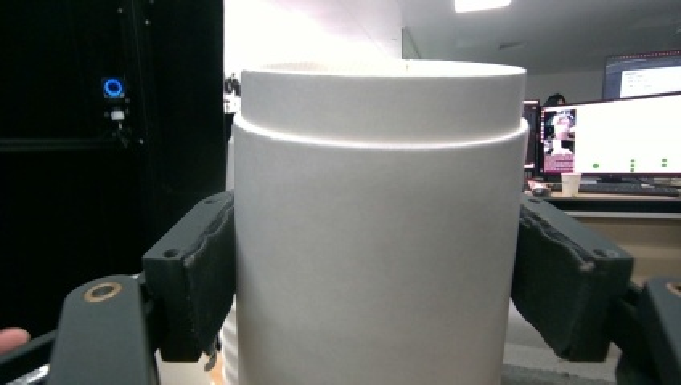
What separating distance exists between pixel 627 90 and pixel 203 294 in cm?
527.6

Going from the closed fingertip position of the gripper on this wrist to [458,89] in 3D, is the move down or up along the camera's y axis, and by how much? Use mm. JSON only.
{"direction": "up", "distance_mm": 22}

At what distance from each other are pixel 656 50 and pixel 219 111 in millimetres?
4956

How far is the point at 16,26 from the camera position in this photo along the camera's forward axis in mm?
1098

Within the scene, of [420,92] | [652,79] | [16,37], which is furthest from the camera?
[652,79]

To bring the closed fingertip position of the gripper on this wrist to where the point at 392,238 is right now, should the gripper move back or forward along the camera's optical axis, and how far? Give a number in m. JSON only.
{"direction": "back", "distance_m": 0.058}

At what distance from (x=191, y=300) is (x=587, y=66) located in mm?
5462

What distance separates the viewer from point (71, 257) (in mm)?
1228

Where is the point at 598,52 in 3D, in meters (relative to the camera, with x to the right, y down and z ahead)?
(3.124, -1.692, 4.175)

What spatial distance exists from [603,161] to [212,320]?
2.026 meters

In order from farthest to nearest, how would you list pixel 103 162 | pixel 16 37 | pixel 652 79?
pixel 652 79 > pixel 103 162 > pixel 16 37

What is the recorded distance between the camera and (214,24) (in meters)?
1.352

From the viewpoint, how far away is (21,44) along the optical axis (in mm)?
1105

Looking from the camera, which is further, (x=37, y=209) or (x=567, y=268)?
(x=37, y=209)

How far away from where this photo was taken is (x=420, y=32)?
4.625 m

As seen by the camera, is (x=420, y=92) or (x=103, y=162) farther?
(x=103, y=162)

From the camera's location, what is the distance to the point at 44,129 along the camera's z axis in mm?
1148

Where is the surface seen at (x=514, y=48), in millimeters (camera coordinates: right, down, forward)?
(2287, -1869, 4518)

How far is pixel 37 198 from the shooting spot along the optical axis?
112.5 centimetres

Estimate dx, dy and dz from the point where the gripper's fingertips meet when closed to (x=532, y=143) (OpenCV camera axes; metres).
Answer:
(0.985, -0.257, 1.675)

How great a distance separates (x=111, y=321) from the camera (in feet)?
0.176

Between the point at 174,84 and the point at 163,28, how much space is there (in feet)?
0.752

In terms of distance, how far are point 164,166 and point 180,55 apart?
46.3 centimetres

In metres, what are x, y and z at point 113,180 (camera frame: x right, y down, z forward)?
(-0.887, -0.046, 1.360)

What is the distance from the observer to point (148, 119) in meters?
1.407

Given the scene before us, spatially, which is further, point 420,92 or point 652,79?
point 652,79

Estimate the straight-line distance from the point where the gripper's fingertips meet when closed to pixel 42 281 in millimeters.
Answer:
1461
